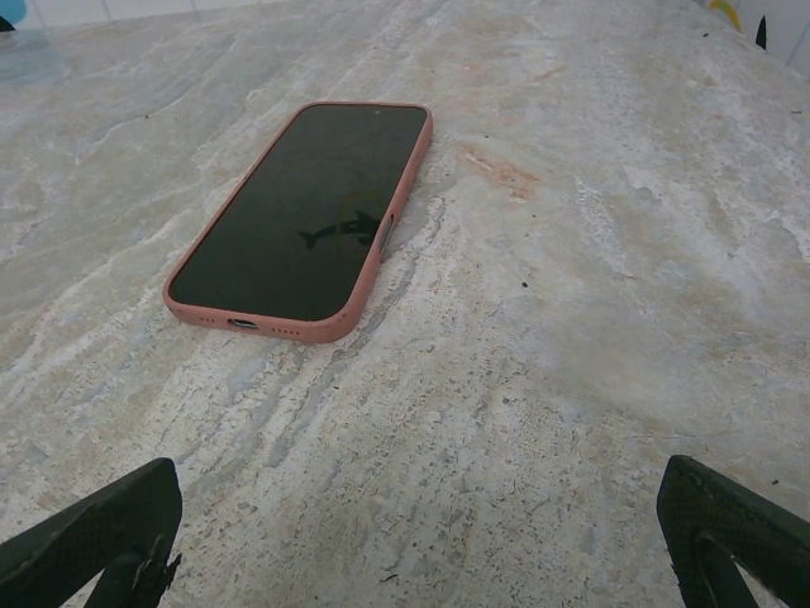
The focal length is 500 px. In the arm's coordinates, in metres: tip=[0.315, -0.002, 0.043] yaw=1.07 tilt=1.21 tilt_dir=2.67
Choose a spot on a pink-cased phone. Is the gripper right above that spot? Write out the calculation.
Pink-cased phone: pixel (304, 215)
Spot straight below the gripper: (431, 548)
Gap right in the image ≈ -0.047 m
Gap up in the image ≈ 0.121 m
Image right, in the arm's axes = (cos(yaw), sin(yaw)) = (cos(1.07), sin(1.07)) = (0.480, 0.877)
Image up, in the arm's axes = (-sin(yaw), cos(yaw)) = (-0.877, 0.480)
Move = gap right × image right + gap up × image up = -0.047 × (0.480, 0.877) + 0.121 × (-0.877, 0.480) = (-0.129, 0.017) m
New position = tip + move = (0.315, -0.002) + (-0.129, 0.017) = (0.186, 0.015) m
Distance to move = √((-0.129)² + 0.017²) = 0.130 m
Lined up (within 0.02 m)? 0.130 ≥ 0.02, so no
